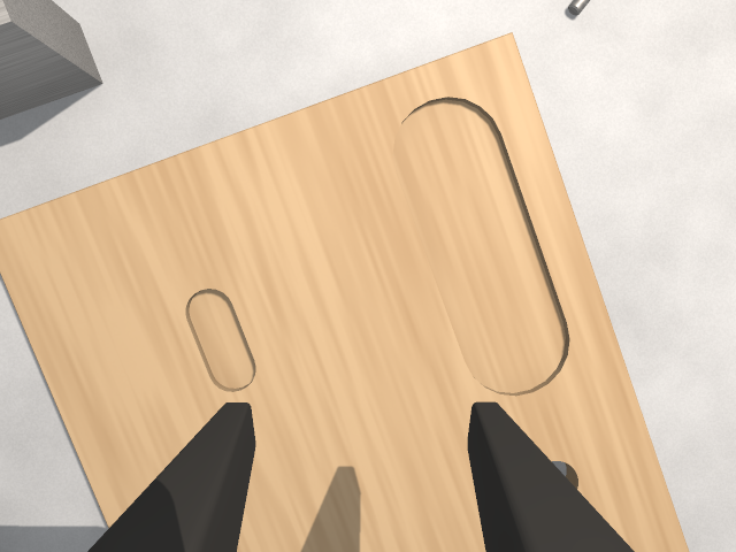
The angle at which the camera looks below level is 86 deg.
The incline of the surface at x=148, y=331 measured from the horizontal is 0 deg.
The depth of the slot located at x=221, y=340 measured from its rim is 0.4 cm.
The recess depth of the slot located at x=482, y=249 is 0.3 cm.
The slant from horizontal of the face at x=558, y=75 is 0 deg.
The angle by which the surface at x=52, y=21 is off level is 90 deg.
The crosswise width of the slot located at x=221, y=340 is 1.6 cm.
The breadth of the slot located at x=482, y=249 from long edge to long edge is 3.7 cm.
